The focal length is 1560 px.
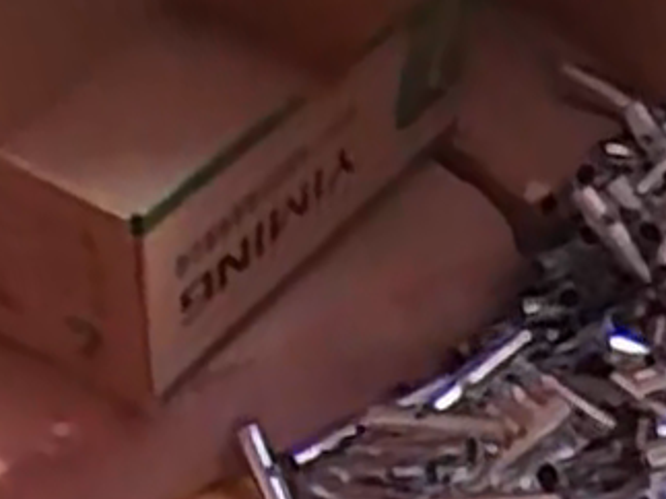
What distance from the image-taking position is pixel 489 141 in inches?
22.59

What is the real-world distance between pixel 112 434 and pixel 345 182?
0.370 feet

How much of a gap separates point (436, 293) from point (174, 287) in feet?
0.419

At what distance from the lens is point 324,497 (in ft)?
1.612

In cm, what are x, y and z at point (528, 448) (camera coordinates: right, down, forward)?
(6.2, 6.3, 49.4)

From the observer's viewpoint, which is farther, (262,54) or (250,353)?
(262,54)

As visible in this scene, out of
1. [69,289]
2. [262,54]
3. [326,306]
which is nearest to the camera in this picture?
[69,289]

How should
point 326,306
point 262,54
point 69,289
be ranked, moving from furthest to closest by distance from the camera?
point 262,54 → point 326,306 → point 69,289

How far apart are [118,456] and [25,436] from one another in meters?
0.028

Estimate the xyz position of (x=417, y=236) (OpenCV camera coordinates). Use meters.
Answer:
(0.029, -0.004, 0.541)

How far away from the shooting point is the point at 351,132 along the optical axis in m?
0.499

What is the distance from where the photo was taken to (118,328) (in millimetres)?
443

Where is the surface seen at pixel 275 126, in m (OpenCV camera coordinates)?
(-0.017, -0.035, 0.459)

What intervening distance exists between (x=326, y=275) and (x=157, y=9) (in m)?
0.125

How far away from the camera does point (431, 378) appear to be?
531mm

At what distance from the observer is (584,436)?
497 millimetres

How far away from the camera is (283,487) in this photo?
490 millimetres

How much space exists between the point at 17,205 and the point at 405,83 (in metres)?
0.144

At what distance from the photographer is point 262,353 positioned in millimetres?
492

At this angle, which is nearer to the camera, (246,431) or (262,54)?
(246,431)

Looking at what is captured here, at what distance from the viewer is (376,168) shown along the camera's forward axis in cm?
52.1

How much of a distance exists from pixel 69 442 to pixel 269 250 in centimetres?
8.4
